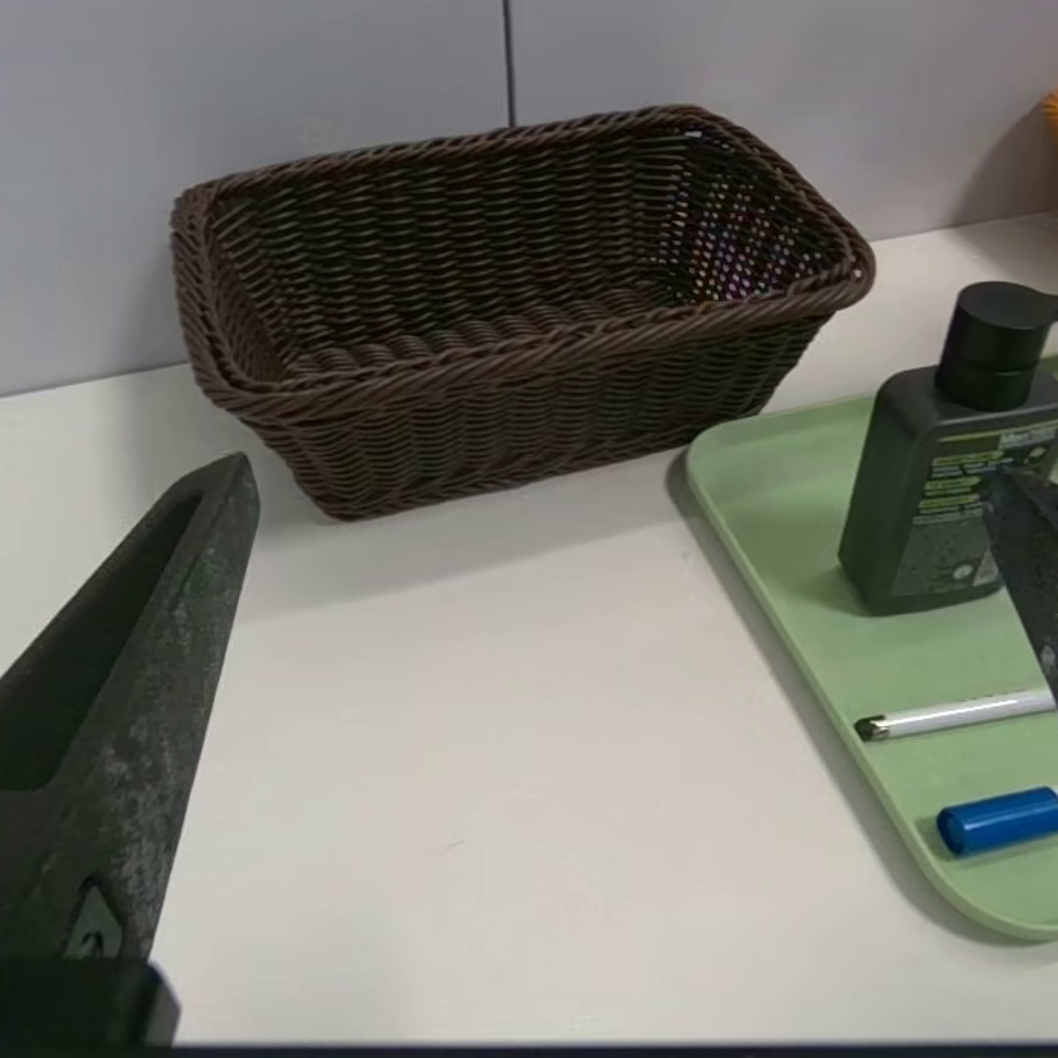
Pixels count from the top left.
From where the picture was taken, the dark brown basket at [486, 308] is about 56.5 centimetres away.
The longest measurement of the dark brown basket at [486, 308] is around 29.0 centimetres.
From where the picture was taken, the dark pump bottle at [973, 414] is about 33.7 centimetres away.
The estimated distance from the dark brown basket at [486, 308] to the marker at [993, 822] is 37.6 centimetres.
